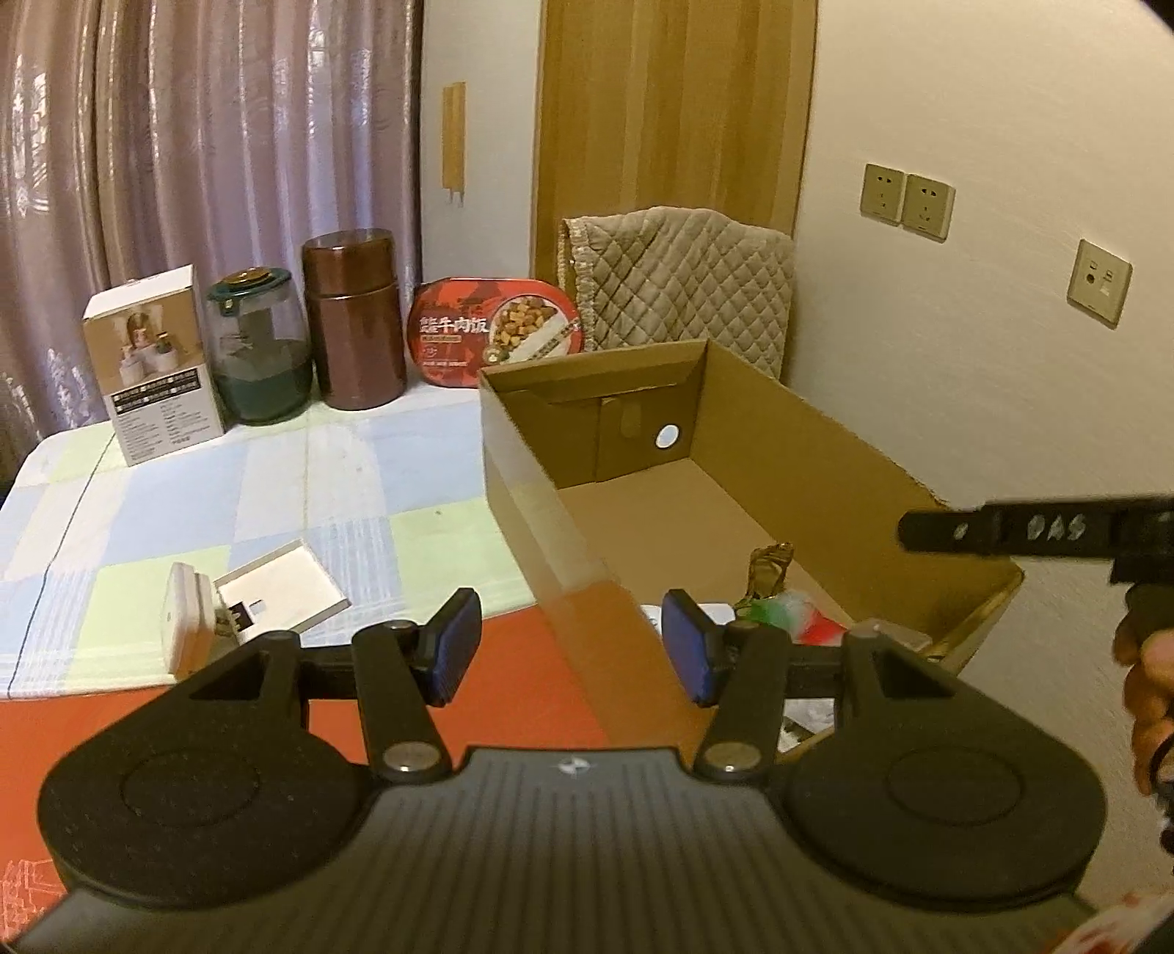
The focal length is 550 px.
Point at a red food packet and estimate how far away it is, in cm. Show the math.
Location: (467, 326)
Opposite edges: (407, 332), (581, 332)
Span in the image = 581 − 407 = 174 px
True span ≈ 20.5 cm
Distance = focal length × true span ÷ span in the image = 550 × 20.5 ÷ 174 = 64.8 cm
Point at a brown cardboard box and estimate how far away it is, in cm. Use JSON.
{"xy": [609, 518], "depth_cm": 46.0}
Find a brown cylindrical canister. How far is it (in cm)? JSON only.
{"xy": [352, 296], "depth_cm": 52.8}
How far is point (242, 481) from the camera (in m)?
0.473
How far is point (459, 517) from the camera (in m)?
0.454
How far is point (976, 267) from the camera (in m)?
0.587
